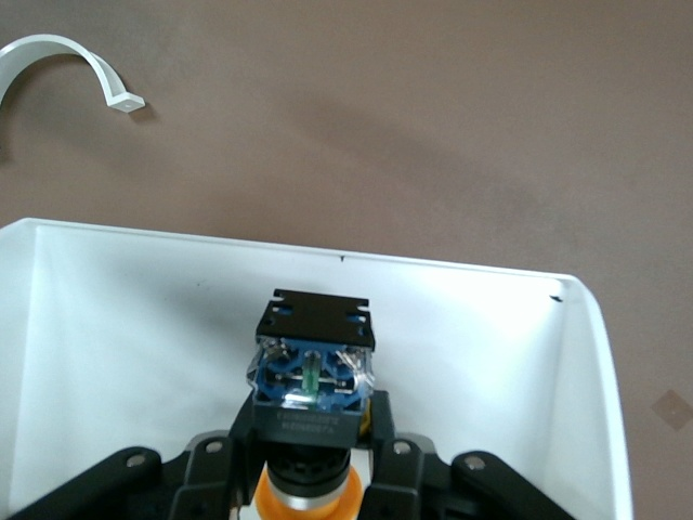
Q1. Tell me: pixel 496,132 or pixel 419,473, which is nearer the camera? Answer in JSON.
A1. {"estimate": "pixel 419,473"}

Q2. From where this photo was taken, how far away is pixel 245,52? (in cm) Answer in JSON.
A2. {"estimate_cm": 40.8}

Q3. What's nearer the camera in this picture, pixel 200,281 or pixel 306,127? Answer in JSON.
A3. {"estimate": "pixel 200,281"}

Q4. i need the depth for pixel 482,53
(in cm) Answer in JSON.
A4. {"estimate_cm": 37.8}

